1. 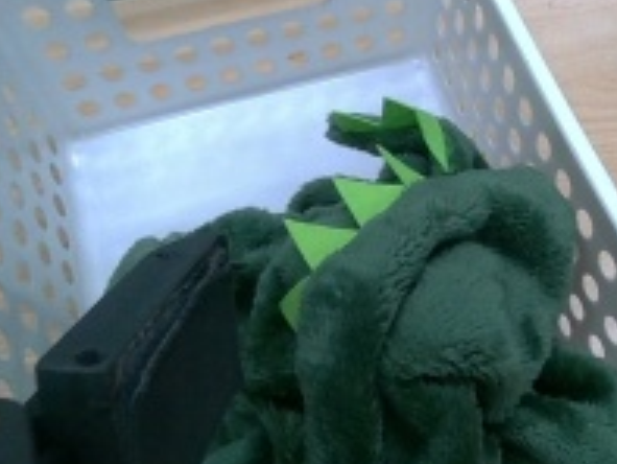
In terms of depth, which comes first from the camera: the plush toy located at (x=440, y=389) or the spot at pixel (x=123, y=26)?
the plush toy located at (x=440, y=389)
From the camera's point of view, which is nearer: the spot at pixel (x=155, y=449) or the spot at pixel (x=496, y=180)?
the spot at pixel (x=155, y=449)
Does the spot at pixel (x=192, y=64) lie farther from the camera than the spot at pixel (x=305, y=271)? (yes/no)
yes
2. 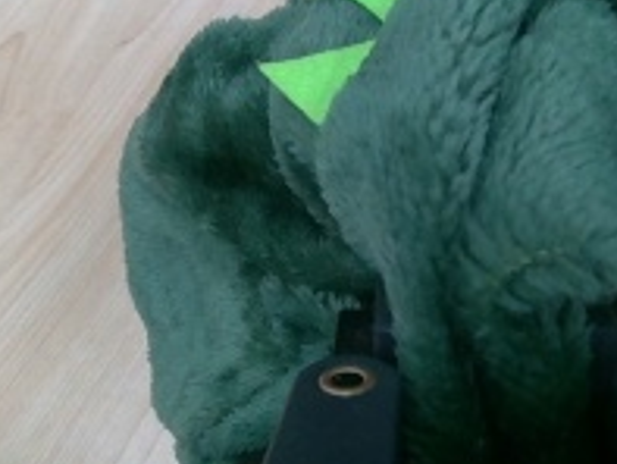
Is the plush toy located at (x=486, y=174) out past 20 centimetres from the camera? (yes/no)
no
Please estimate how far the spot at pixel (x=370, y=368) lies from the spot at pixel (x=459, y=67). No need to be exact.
4 centimetres
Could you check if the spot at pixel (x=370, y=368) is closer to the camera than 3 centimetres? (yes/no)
no
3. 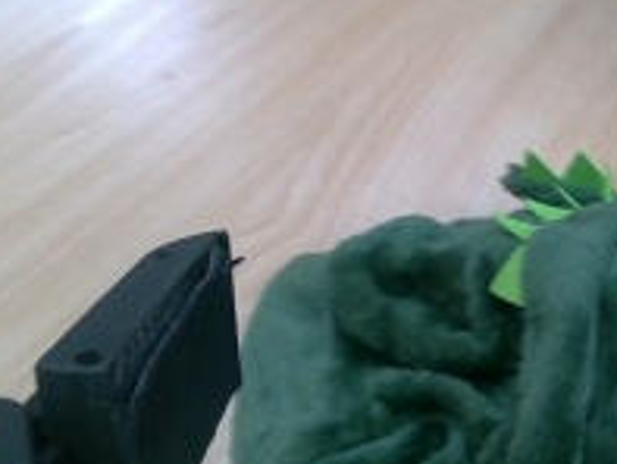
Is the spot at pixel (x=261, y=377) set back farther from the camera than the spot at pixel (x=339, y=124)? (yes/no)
no
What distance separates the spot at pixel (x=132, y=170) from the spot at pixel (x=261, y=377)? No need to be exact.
13 centimetres
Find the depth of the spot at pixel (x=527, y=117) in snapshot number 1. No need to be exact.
21 centimetres
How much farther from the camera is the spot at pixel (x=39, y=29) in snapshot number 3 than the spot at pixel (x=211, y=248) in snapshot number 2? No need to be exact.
23 centimetres
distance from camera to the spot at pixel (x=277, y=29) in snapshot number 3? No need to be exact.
35 centimetres
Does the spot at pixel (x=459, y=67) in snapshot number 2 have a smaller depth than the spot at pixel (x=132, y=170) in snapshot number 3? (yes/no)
yes
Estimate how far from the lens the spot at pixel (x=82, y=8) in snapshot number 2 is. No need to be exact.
34 centimetres
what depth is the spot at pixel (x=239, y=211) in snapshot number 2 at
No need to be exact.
14 centimetres
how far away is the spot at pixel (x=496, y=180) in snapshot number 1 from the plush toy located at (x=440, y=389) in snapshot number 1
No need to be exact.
6 centimetres
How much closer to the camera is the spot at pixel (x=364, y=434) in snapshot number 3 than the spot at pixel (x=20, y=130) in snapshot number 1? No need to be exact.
5 centimetres
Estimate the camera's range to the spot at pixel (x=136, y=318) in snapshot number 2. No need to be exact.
30 centimetres
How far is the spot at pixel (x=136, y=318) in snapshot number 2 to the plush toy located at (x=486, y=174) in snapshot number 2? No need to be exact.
25 centimetres
